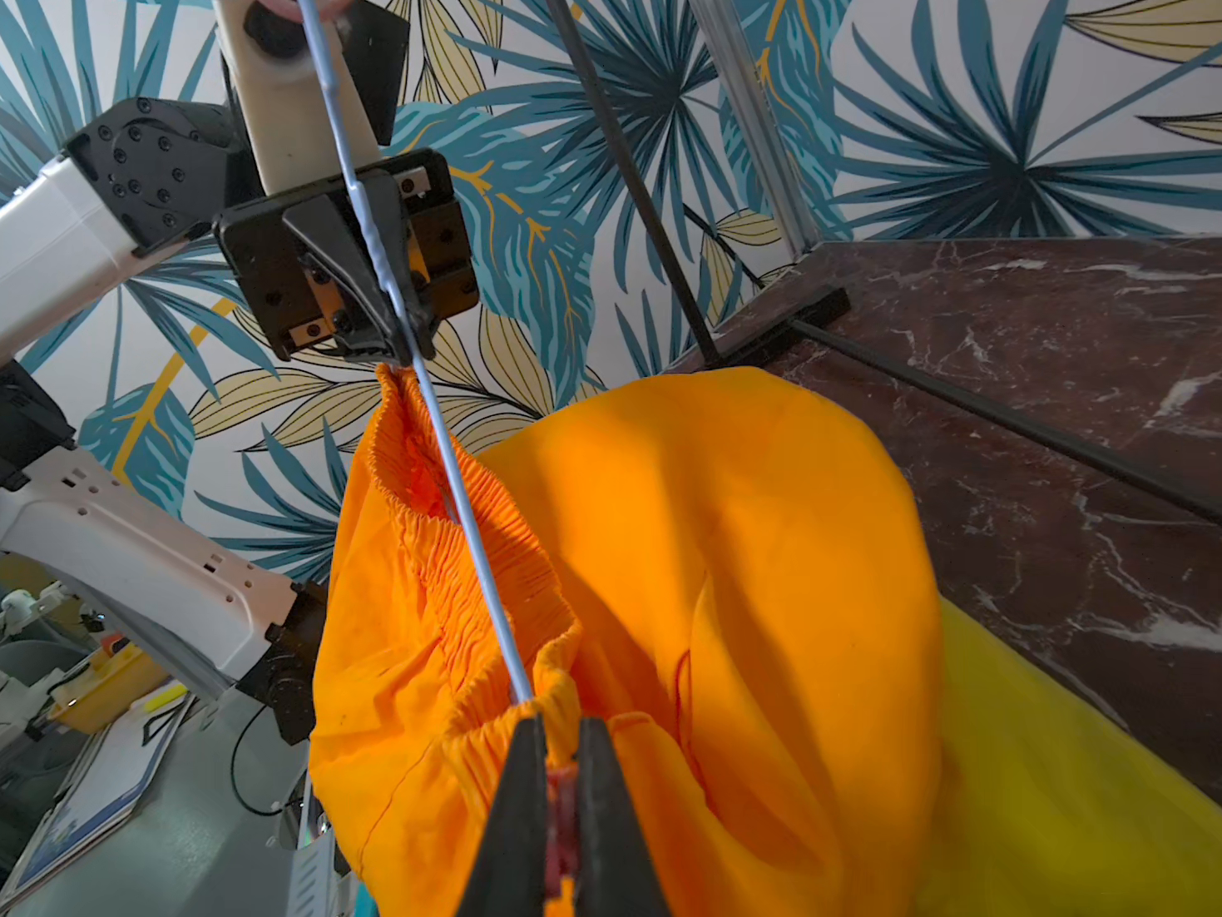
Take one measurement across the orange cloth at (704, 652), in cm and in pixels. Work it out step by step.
True span ≈ 25.9 cm
Edges: (320, 652), (938, 652)
Span in the image = 938 - 320 = 618 px
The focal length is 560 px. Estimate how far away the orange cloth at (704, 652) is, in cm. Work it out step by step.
Distance = focal length × true span / span in the image = 560 × 25.9 / 618 = 23.5 cm
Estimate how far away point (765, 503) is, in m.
0.244
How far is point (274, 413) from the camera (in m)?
0.707
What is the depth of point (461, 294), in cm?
27.2
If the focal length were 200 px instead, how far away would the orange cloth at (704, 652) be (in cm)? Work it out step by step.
Distance = focal length × true span / span in the image = 200 × 25.9 / 618 = 8.4 cm
